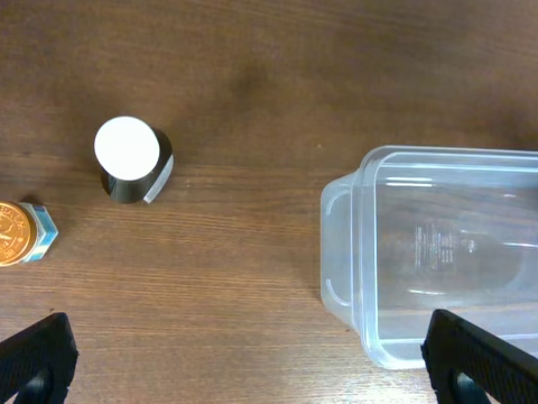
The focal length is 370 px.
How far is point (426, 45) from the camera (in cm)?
34.6
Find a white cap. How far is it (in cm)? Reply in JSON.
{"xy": [126, 139], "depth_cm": 17.7}
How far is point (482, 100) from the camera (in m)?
0.35
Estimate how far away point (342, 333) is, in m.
0.31
